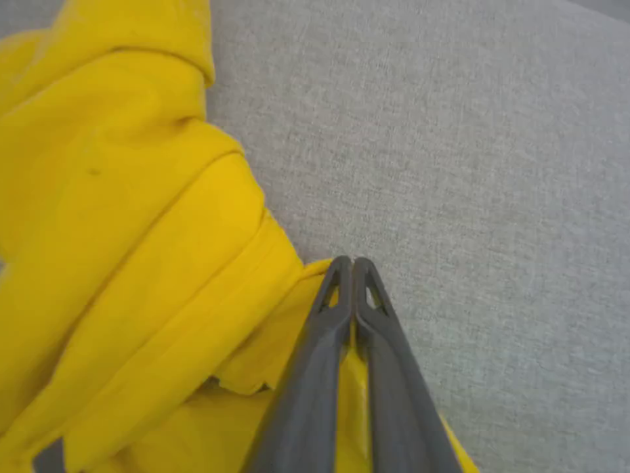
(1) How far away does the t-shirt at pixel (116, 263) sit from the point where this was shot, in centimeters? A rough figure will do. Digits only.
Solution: 9
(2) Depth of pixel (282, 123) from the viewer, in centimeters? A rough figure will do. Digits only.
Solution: 13
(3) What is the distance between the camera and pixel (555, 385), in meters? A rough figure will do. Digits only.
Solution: 0.11
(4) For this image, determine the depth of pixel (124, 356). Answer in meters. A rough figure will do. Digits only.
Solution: 0.09
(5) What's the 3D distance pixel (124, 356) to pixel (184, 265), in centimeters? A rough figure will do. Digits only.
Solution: 3
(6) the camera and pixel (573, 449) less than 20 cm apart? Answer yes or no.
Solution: yes
